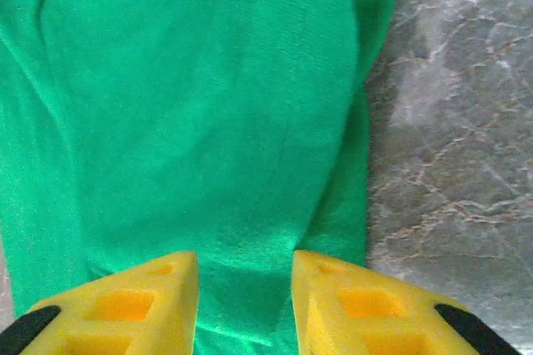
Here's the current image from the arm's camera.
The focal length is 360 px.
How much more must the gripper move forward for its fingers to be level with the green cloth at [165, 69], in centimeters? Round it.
Roughly 5 cm.
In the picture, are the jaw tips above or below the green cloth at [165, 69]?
Below.
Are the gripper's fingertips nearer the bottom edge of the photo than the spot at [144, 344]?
No.
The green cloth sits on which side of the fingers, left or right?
Left.
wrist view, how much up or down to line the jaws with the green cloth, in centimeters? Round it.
Up 4 cm.
